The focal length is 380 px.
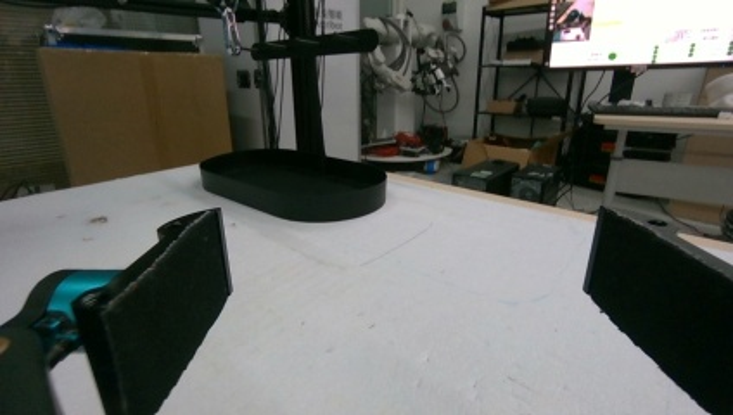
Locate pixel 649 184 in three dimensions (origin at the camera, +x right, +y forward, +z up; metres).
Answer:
(1.188, 1.564, 0.096)

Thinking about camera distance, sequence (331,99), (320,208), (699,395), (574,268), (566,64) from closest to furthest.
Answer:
(699,395), (574,268), (320,208), (566,64), (331,99)

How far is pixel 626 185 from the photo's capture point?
5.263 ft

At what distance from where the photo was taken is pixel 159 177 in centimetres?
59.0

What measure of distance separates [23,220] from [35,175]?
2739 mm

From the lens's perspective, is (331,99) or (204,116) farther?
(331,99)

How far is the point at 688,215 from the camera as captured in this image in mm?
1978

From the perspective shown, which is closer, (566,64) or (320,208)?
(320,208)

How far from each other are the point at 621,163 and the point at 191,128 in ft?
6.651

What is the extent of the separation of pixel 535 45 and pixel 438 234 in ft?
10.430

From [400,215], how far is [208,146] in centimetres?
187.3

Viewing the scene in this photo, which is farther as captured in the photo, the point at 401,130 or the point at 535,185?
the point at 401,130

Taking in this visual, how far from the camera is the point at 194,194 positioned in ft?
1.645

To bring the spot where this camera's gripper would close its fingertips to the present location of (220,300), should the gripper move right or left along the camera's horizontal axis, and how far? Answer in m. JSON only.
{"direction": "left", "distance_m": 0.044}

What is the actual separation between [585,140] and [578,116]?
180 millimetres

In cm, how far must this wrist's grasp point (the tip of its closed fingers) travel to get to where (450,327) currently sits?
14.6

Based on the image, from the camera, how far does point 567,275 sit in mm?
289

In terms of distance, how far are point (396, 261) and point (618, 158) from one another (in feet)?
5.410

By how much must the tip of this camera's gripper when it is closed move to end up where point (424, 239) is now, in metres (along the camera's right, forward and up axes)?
(0.046, 0.245, -0.024)

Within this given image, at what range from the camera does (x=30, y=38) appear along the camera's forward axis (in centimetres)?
226.2

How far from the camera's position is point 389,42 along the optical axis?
319.4 centimetres

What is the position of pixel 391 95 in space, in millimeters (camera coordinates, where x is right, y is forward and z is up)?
(230, 3380, 998)

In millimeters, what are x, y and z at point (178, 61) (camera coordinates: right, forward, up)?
(-908, 1814, 707)

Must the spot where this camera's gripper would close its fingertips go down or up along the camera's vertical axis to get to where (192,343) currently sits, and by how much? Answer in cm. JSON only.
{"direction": "down", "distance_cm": 2.1}

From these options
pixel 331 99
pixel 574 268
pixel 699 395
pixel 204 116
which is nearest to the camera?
pixel 699 395

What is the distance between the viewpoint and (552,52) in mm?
1557

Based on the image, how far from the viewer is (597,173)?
2.571 metres
